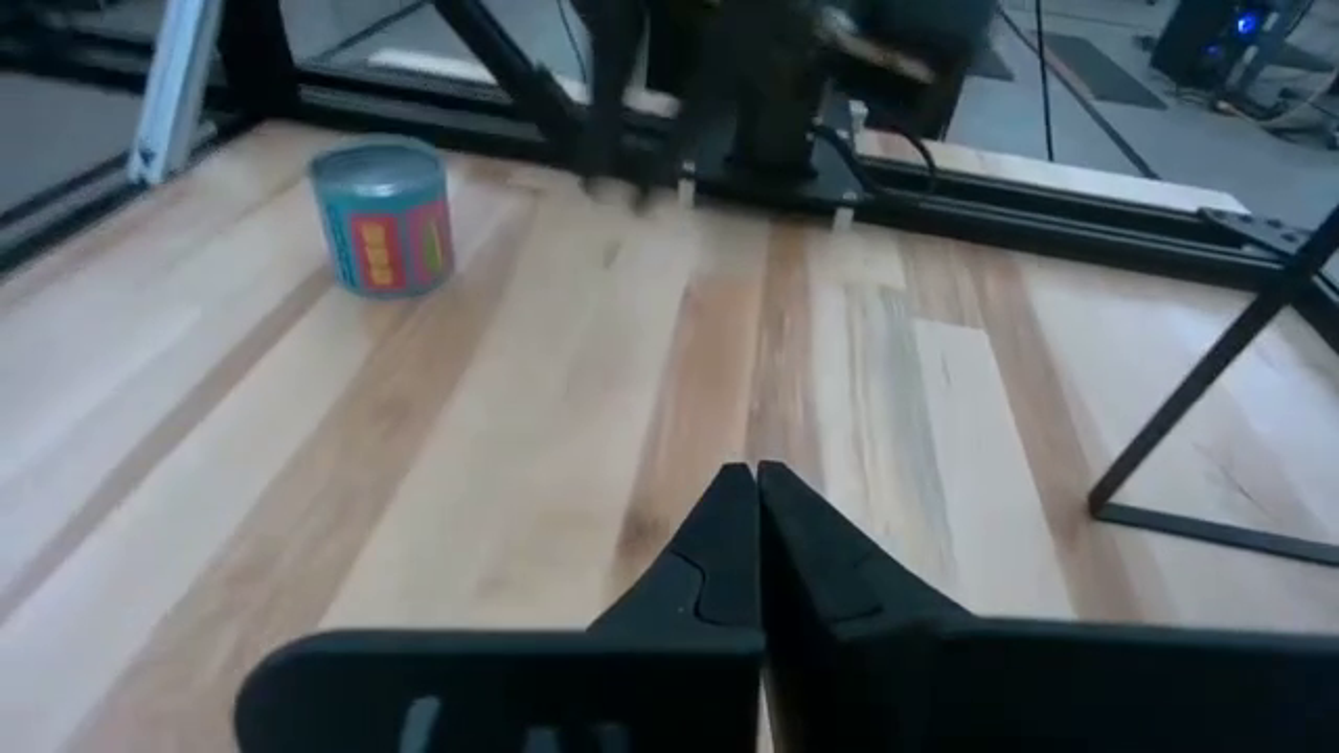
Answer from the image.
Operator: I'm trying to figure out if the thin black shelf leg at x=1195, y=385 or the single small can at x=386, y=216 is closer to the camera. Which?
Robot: the thin black shelf leg
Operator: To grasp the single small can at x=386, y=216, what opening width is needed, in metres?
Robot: 0.059 m
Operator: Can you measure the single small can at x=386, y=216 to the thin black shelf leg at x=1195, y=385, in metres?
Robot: 0.350 m
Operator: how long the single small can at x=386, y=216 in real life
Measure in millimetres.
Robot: 87 mm
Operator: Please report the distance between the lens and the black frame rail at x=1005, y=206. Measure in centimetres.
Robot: 49.6 cm
